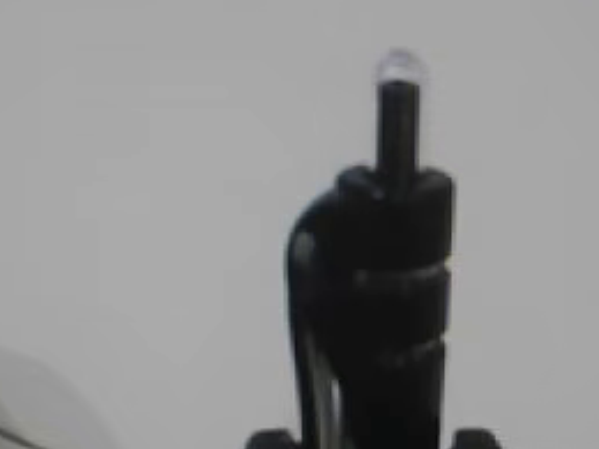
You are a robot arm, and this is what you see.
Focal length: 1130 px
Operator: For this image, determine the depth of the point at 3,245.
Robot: 48.2 cm
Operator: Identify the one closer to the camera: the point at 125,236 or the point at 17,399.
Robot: the point at 17,399
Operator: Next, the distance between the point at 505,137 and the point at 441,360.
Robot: 45.3 cm
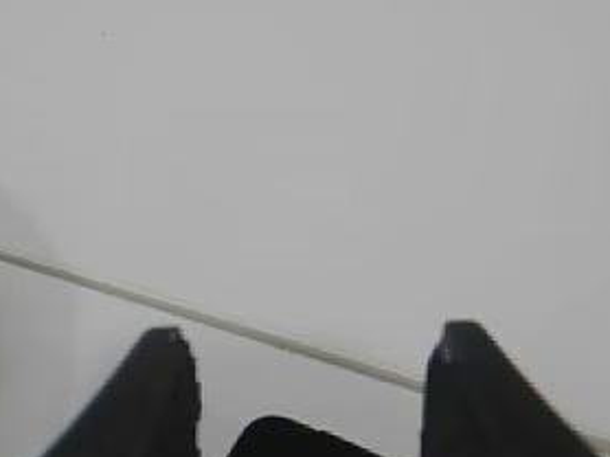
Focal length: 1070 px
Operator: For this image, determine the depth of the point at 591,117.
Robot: 37.8 cm
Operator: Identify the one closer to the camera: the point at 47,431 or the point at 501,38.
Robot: the point at 47,431
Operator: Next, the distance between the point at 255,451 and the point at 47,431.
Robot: 13.7 cm
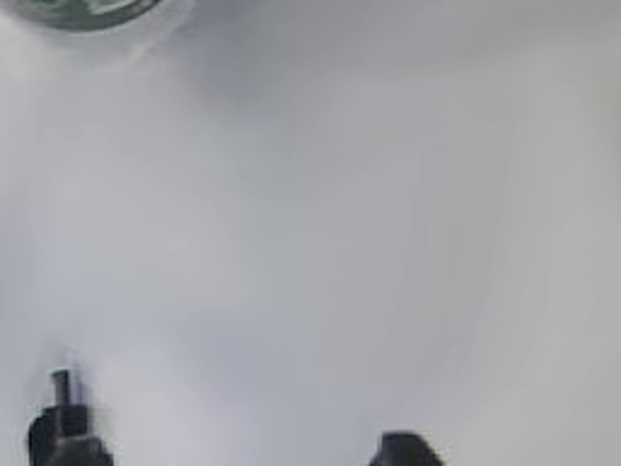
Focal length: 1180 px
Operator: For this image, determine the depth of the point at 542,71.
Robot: 31.9 cm
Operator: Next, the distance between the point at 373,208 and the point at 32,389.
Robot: 10.1 cm
